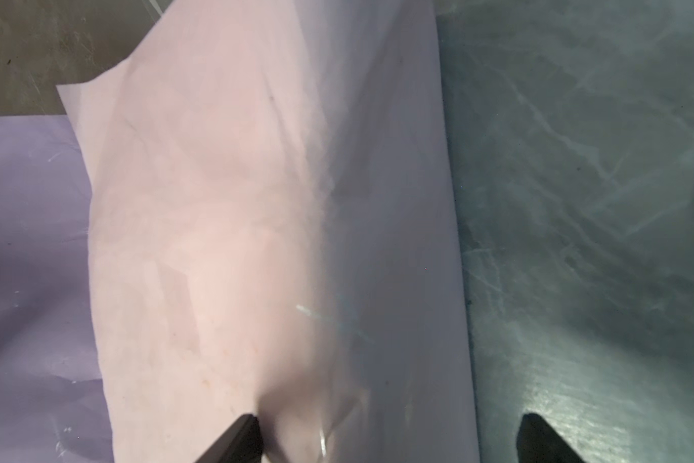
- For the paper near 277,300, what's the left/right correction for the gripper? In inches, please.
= left by 1.1
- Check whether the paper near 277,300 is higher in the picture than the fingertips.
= yes
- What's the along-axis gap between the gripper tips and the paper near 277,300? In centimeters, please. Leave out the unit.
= 1.1
